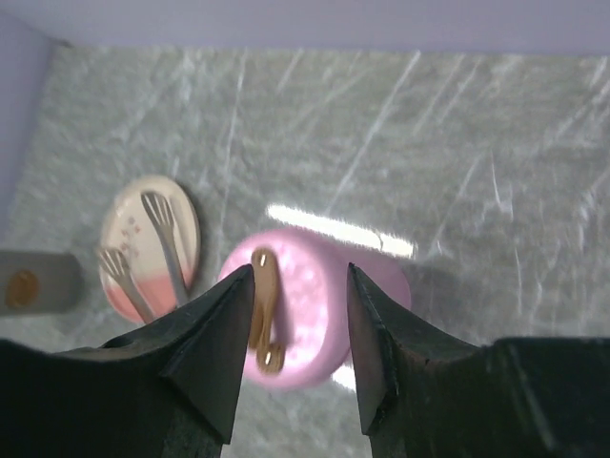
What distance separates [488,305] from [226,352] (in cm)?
29.1

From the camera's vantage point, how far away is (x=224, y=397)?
4.02 inches

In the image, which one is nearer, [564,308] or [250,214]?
[564,308]

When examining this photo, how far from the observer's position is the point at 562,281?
0.305m

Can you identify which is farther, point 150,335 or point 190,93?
point 190,93

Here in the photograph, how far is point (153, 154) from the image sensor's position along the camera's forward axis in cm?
57.6

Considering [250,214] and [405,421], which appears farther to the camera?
[250,214]

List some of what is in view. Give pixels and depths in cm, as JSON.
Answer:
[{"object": "grey lidded canister", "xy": [29, 282], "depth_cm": 55.3}, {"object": "pink round lunch box", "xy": [315, 305], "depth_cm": 22.6}]

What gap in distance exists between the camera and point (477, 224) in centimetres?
34.2

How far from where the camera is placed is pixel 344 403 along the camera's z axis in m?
0.380

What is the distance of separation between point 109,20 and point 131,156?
0.211 m

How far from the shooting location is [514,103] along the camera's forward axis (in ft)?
1.118

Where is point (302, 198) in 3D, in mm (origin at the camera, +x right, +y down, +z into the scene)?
(-11, -33, 436)

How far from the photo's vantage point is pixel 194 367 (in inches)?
3.07

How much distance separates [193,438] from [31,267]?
628mm

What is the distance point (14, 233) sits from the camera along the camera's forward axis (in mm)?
757

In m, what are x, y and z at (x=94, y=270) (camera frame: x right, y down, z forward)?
(-0.356, 0.071, 0.610)

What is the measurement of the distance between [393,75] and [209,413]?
0.392 meters
